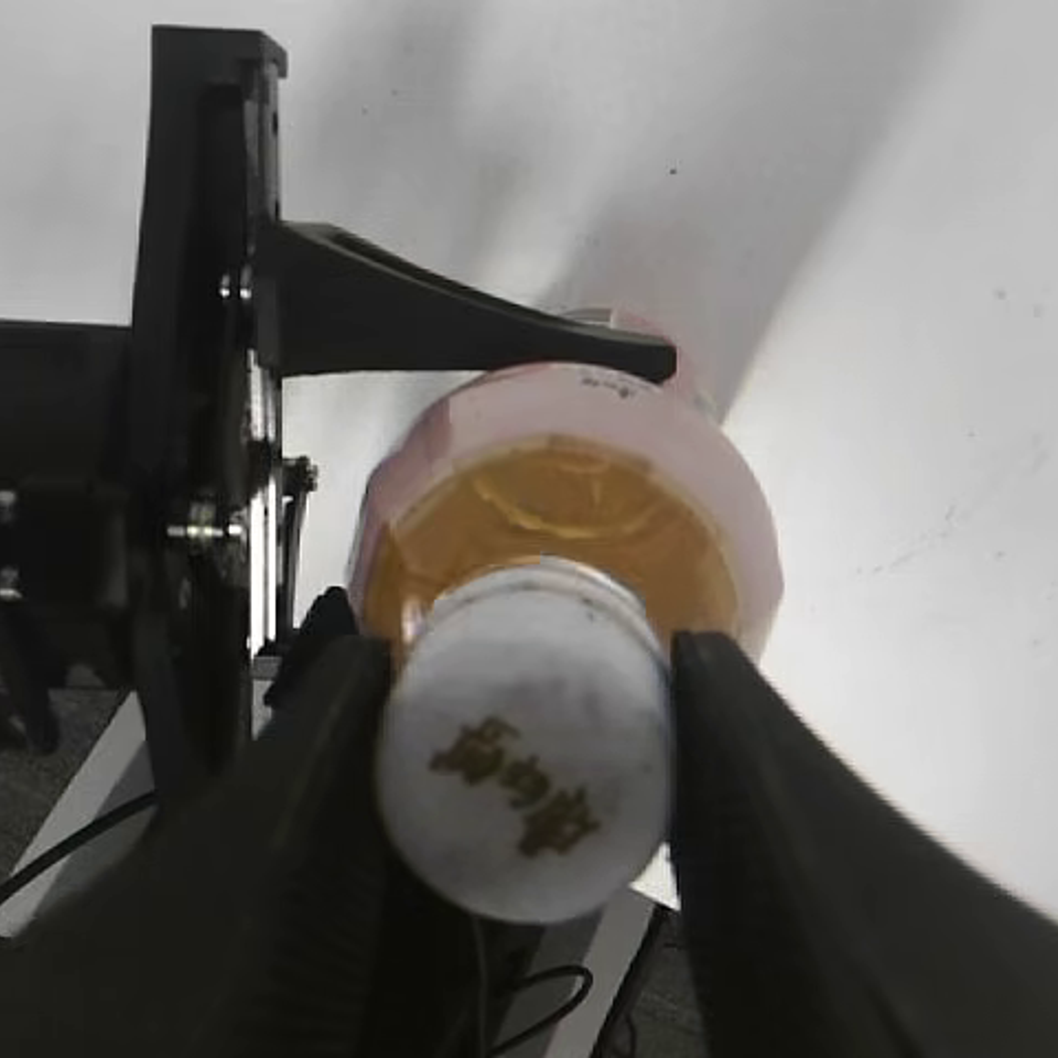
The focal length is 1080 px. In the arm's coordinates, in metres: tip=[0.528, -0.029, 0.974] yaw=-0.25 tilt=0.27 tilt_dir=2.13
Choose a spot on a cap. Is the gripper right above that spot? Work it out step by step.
Cap: pixel (523, 768)
Going straight down, the gripper lands at: (534, 715)
Offset right in the picture ≈ 0.002 m
Offset up in the picture ≈ 0.004 m
Picture right, in the arm's axes = (cos(yaw), sin(yaw)) = (cos(-0.25), sin(-0.25)) = (0.969, -0.247)
Picture up, in the arm's axes = (-sin(yaw), cos(yaw)) = (0.247, 0.969)
Move = offset right * picture right + offset up * picture up = 0.002 * (0.969, -0.247) + 0.004 * (0.247, 0.969) = (0.003, 0.003) m
Target = tip + move = (0.528, -0.029) + (0.003, 0.003) = (0.531, -0.026) m
Distance to move = sqrt(0.003^2 + 0.003^2) = 0.004 m
Lined up (within 0.02 m)? 0.004 < 0.02, so yes
